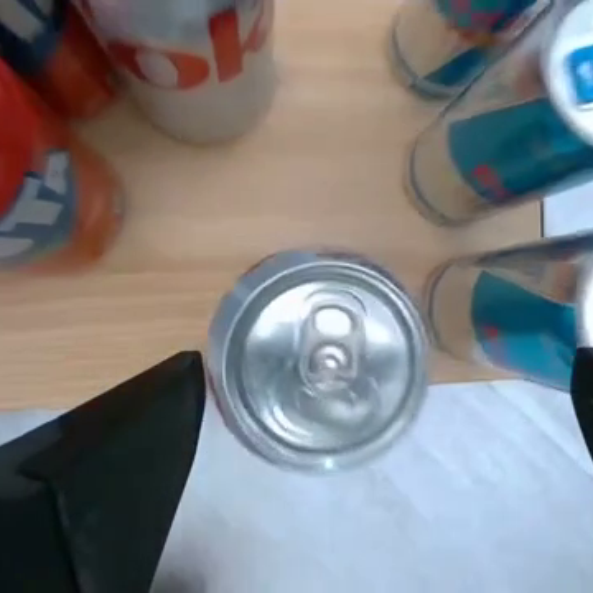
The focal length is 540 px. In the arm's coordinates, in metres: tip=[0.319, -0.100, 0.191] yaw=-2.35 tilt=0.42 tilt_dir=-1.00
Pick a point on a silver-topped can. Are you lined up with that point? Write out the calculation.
Silver-topped can: pixel (325, 356)
Spot straight below the gripper: (327, 347)
Offset right in the picture ≈ -0.011 m
Offset up in the picture ≈ 0.004 m
Picture right, in the arm's axes = (cos(yaw), sin(yaw)) = (cos(-2.35), sin(-2.35)) = (-0.703, -0.711)
Picture up, in the arm's axes = (-sin(yaw), cos(yaw)) = (0.711, -0.703)
Move = offset right × picture right + offset up × picture up = -0.011 × (-0.703, -0.711) + 0.004 × (0.711, -0.703) = (0.011, 0.005) m
New position = tip + move = (0.319, -0.100) + (0.011, 0.005) = (0.330, -0.095) m
Length of the move = √(0.011² + 0.005²) = 0.012 m
Lined up (within 0.02 m)? 0.012 < 0.02, so yes
